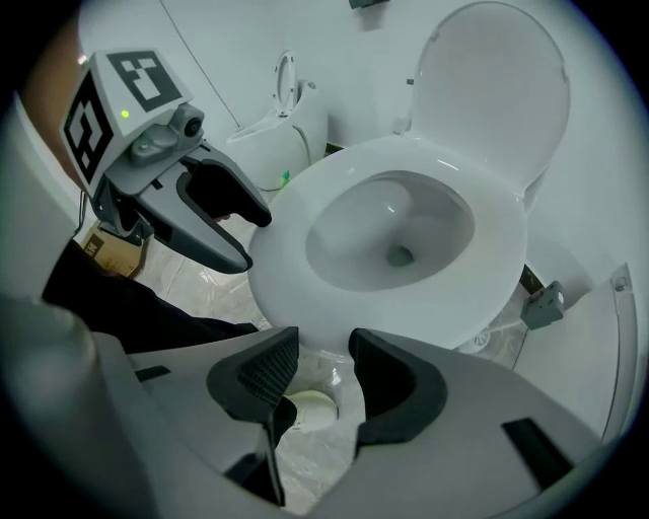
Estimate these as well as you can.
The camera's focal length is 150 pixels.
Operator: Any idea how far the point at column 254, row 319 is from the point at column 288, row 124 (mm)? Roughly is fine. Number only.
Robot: 979
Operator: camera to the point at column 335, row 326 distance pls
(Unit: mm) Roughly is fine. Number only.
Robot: 113
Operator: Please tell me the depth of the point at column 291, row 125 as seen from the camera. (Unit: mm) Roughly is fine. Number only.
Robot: 681
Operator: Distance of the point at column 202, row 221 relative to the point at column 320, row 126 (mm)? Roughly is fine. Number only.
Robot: 1059
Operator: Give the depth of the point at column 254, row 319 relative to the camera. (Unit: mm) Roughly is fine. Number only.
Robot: 562
